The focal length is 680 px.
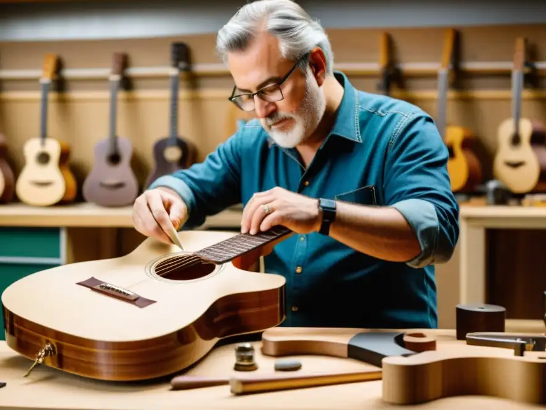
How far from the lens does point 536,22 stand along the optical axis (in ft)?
11.3

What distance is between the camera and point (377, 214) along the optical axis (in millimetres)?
1313

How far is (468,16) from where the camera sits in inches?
137

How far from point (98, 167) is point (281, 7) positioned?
219cm

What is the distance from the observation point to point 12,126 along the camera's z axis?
384cm

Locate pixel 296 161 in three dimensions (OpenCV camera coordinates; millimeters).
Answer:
(59, -109, 1714)

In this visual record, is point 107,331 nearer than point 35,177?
Yes

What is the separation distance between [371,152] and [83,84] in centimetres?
257

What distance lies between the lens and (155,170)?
347cm

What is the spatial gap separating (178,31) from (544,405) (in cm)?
316

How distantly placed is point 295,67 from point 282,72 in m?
0.04

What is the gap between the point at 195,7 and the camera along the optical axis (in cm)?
368

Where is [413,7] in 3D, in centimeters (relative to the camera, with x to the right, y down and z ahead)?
(73, -102, 352)

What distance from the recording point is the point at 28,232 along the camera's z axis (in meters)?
3.15

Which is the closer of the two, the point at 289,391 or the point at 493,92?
the point at 289,391

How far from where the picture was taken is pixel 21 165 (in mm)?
3834

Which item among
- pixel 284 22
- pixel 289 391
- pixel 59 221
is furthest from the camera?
pixel 59 221

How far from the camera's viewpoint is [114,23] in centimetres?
374

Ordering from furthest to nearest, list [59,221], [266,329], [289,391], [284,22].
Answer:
[59,221] > [284,22] > [266,329] > [289,391]

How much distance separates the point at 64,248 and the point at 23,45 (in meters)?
1.38

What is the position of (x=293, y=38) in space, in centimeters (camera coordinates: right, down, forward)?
(5, -37, 153)

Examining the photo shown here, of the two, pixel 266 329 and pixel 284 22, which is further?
pixel 284 22

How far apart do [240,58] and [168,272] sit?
1.66ft
